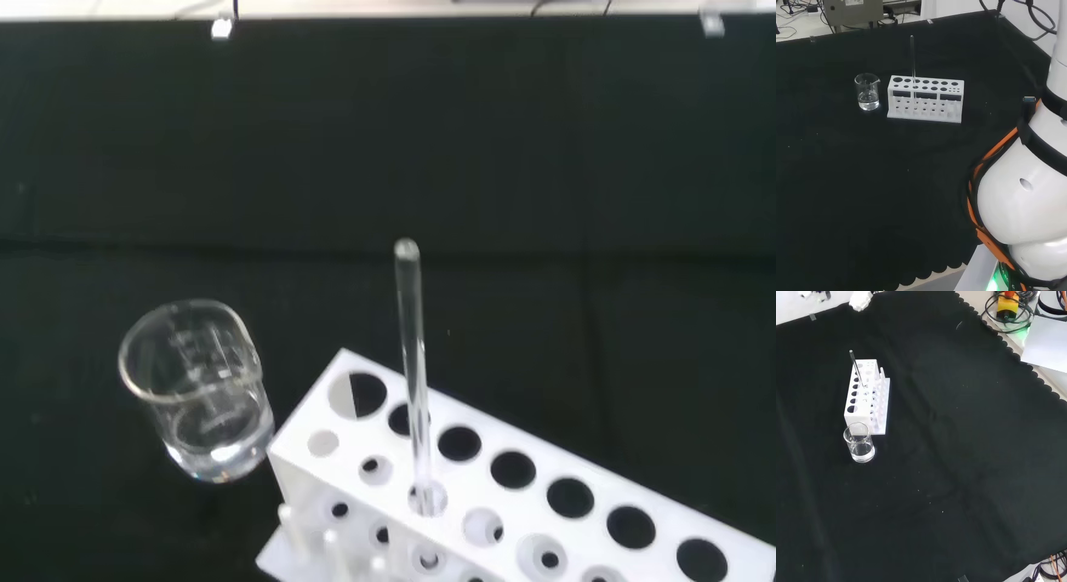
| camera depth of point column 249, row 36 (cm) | 76 |
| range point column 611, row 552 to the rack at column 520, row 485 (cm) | 5 |
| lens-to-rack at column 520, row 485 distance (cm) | 36 |
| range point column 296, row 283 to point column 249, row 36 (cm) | 34 |
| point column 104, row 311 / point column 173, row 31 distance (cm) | 37 |
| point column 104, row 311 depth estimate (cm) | 54 |
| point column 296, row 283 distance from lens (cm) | 55 |
